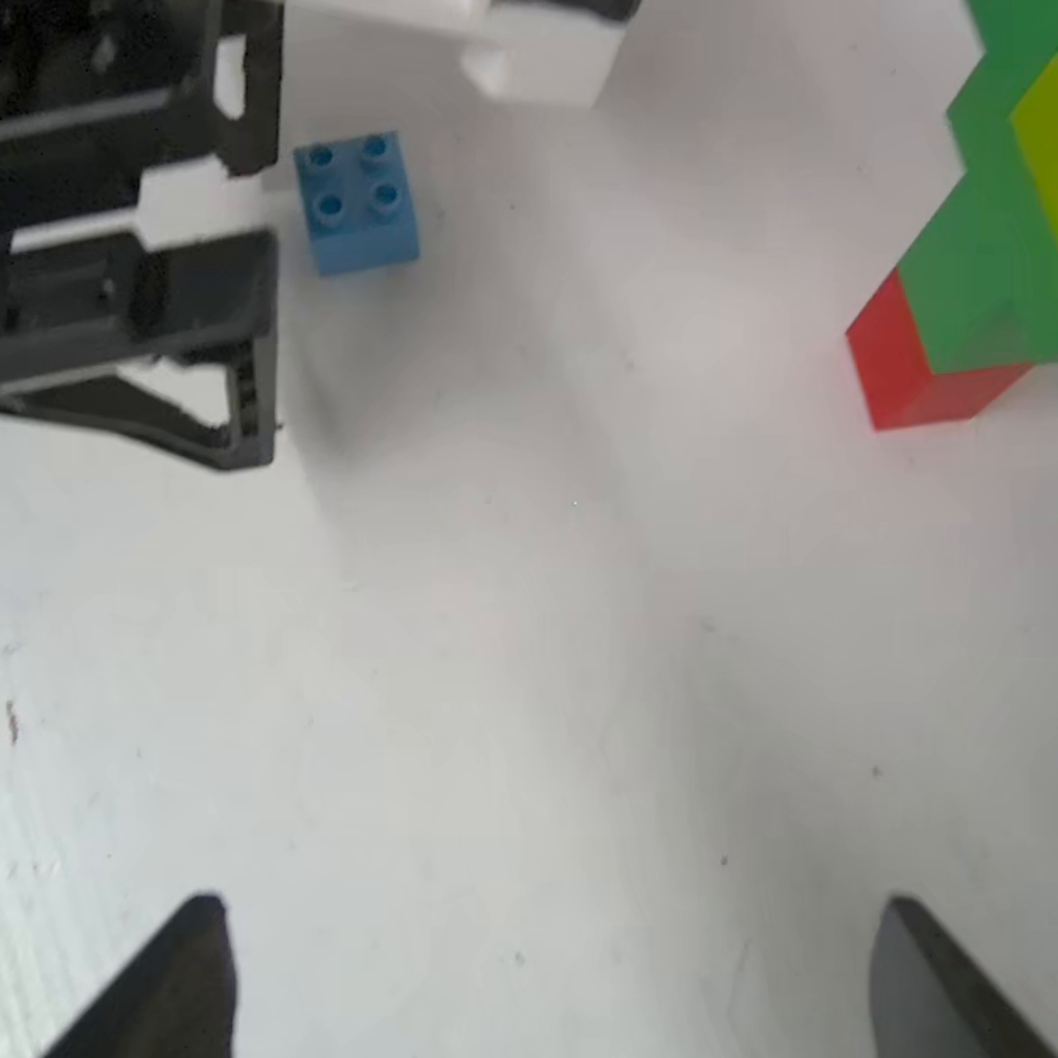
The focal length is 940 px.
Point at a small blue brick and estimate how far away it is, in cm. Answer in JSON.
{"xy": [357, 200], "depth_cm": 28.1}
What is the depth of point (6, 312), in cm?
15.9
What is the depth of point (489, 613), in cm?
25.5
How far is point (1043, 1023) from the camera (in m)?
0.229
